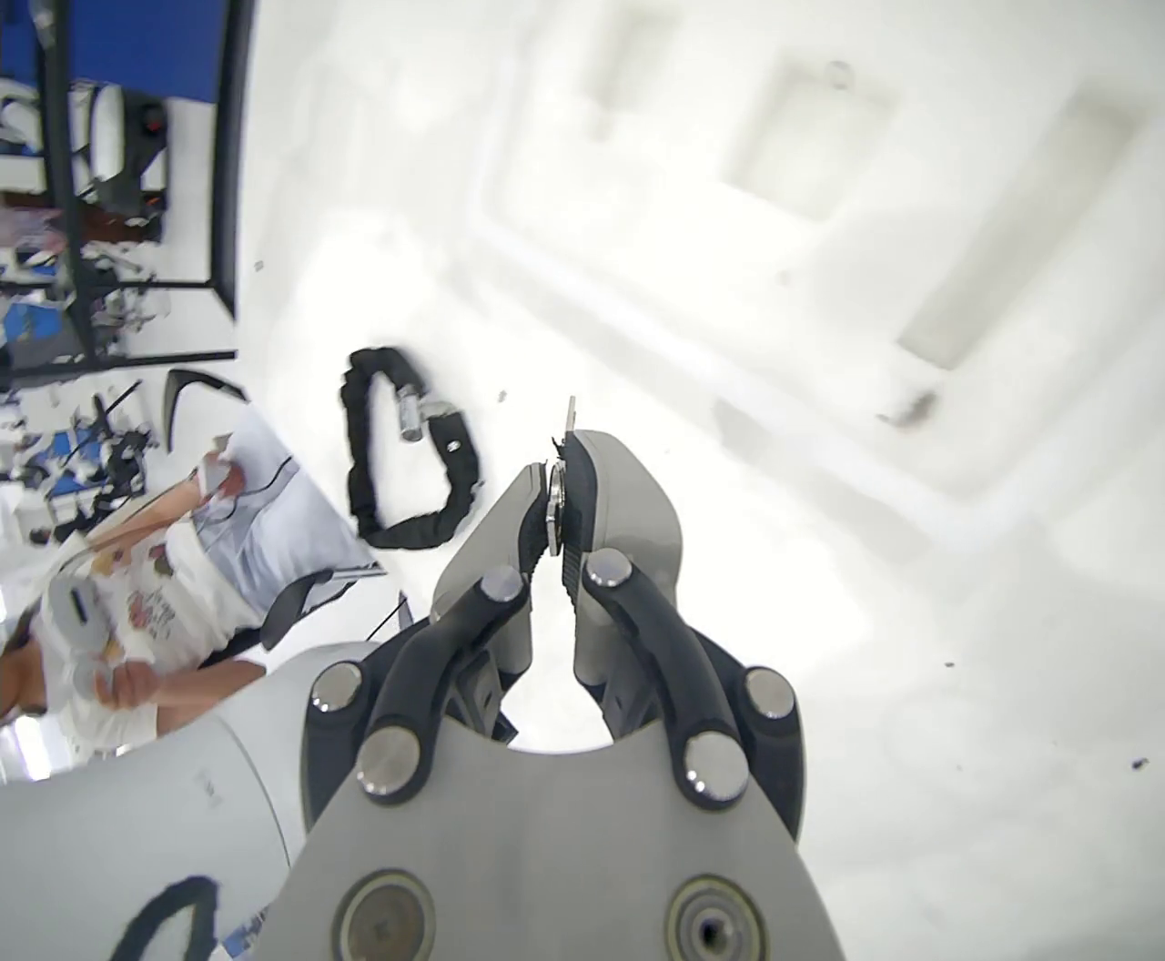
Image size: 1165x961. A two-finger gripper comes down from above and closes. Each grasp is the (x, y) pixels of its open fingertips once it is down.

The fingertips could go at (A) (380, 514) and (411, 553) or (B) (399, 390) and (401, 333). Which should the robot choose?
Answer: B

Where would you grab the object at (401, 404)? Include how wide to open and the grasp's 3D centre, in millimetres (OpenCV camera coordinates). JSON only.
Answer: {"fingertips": [[431, 502], [456, 546]], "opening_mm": 47, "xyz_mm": [-116, 56, 406]}

